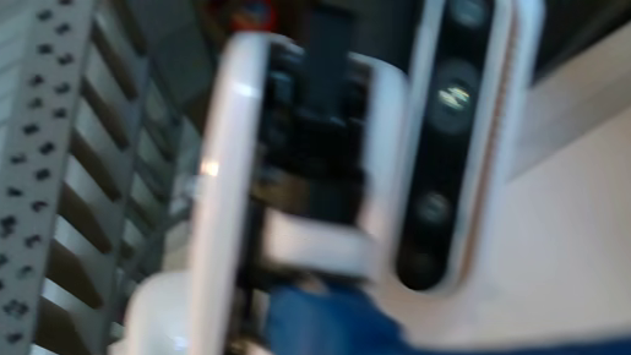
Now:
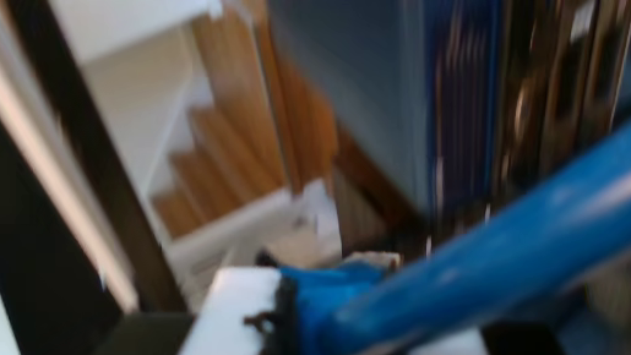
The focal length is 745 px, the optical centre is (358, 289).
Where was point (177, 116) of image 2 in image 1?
out of view
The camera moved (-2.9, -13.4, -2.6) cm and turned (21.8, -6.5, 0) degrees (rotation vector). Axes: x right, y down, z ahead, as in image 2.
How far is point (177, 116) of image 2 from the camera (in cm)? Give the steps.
Same point in image 1: out of view, so can't triangulate
Estimated depth ≈ 316.6 cm
